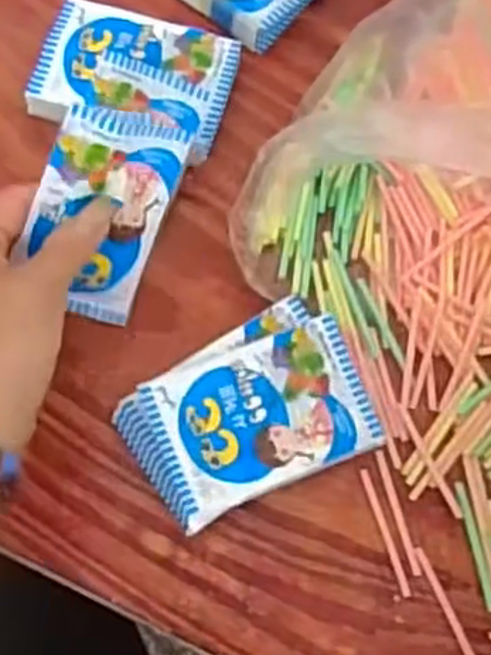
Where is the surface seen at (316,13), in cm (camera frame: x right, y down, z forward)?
(4.3, -19.0, 54.1)

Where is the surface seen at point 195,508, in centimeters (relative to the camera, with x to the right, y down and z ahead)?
(-2.3, 8.4, 42.3)

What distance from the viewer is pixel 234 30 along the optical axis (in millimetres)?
516

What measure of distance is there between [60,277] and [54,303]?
0.042 feet

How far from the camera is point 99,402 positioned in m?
0.459

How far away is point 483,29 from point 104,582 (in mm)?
337

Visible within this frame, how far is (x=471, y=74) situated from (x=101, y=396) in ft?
0.833

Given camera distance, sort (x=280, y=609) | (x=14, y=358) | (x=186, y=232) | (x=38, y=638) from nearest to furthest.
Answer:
(x=14, y=358)
(x=280, y=609)
(x=186, y=232)
(x=38, y=638)

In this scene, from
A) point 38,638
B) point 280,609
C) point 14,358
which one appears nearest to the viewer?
point 14,358

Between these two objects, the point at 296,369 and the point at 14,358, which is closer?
the point at 14,358

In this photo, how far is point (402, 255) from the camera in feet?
1.580

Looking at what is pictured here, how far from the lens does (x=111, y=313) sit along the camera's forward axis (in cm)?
44.6

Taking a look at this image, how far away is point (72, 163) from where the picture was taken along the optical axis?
0.395 metres

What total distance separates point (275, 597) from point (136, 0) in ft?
1.149

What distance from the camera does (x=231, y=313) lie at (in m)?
0.481

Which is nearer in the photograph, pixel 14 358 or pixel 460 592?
pixel 14 358

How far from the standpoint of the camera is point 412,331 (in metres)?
0.469

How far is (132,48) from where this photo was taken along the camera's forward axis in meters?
0.493

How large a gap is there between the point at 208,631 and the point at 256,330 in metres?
0.146

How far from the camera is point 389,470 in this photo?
45.5cm

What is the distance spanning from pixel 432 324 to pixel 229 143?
0.495 ft

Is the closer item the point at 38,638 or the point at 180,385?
the point at 180,385

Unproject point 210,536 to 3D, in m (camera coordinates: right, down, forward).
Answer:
(-0.017, 0.101, 0.441)
